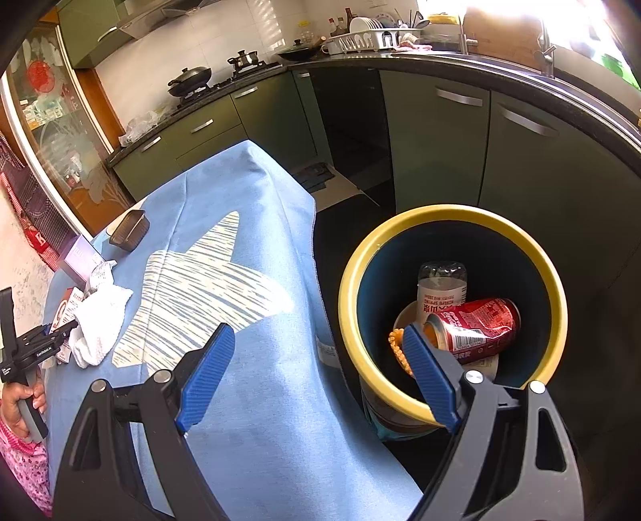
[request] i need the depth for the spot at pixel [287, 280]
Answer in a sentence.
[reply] I'd say 0.211 m.
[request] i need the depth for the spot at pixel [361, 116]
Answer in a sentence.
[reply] I'd say 0.830 m.
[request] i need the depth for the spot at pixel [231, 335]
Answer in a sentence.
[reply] I'd say 0.110 m.
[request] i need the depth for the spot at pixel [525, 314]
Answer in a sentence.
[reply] I'd say 0.198 m.
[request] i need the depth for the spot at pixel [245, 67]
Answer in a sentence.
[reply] I'd say 1.199 m.
